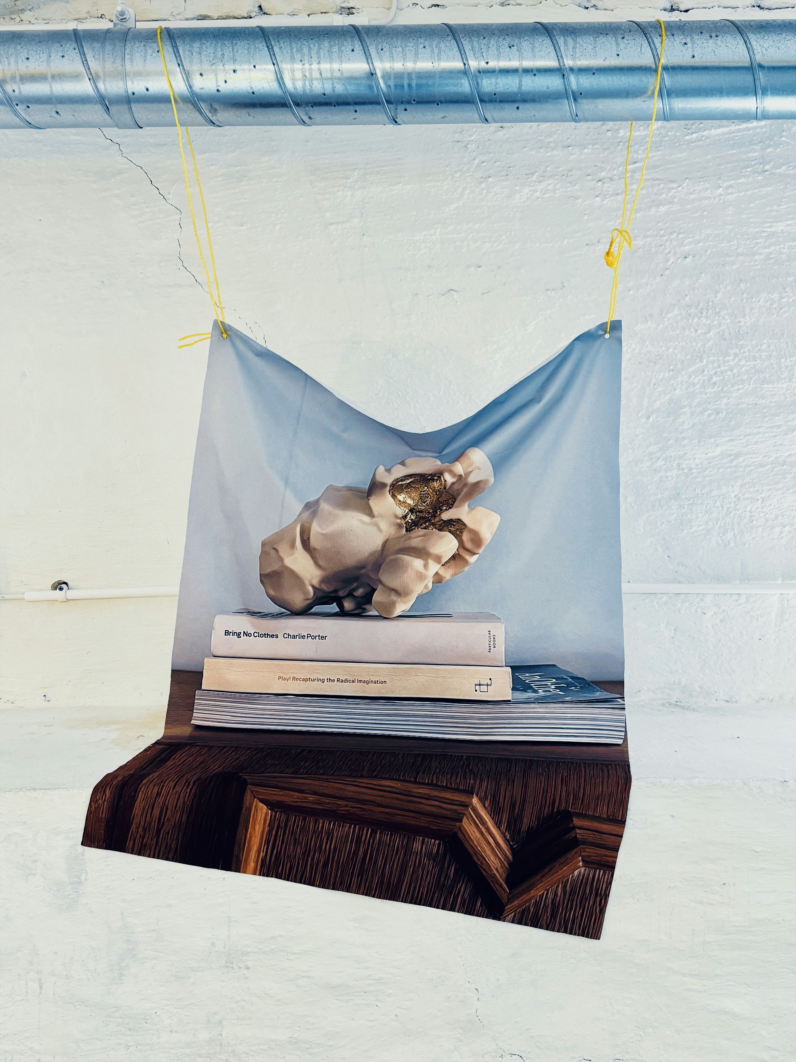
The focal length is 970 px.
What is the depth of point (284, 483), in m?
1.362
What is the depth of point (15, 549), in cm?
172.6
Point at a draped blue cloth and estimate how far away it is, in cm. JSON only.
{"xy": [345, 447], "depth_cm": 138.1}
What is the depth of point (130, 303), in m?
1.707
